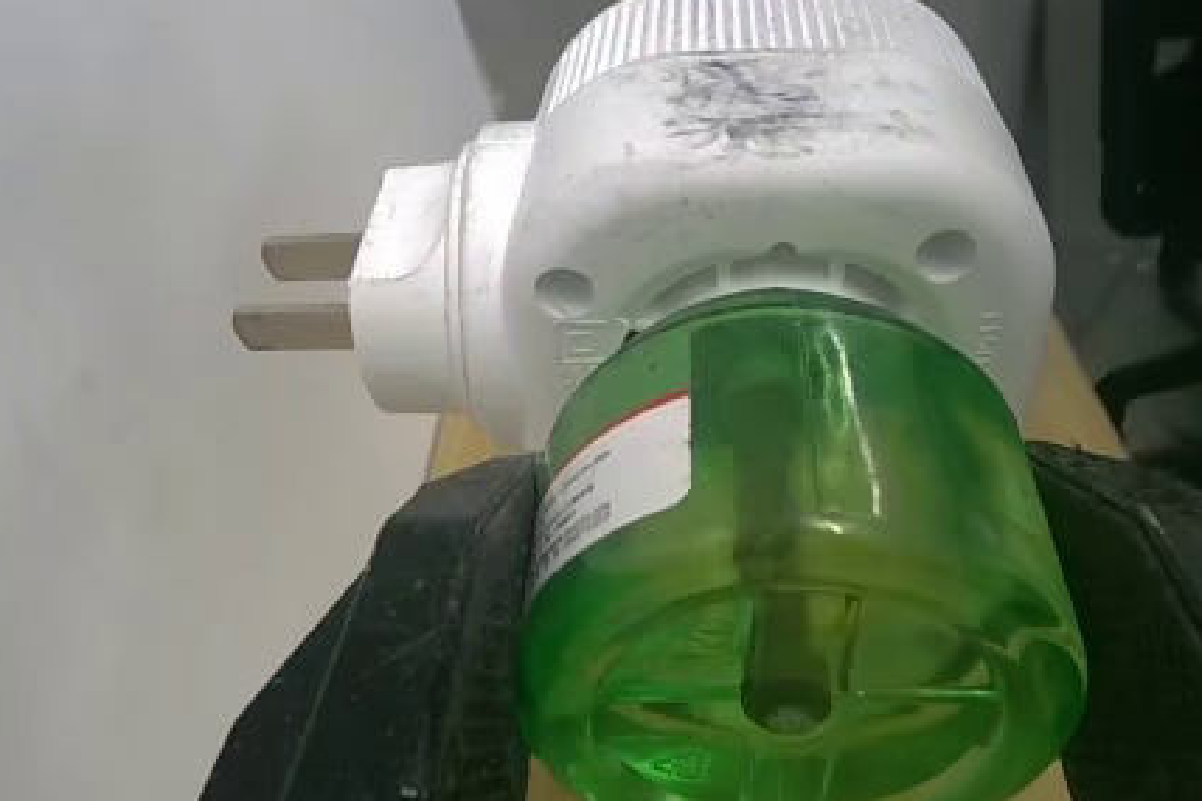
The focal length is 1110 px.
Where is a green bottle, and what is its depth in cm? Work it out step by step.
Location: (804, 639)
Edges: (534, 542), (1072, 610)
Apparent size = sqrt((1072 - 534)^2 + (610 - 542)^2) = 542 px
Real size ≈ 3.8 cm
Depth = focal length * real size / apparent size = 1110 * 3.8 / 542 = 7.8 cm
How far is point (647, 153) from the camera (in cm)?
9.0
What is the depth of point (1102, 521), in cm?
7.9
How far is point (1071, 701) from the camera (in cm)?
7.6
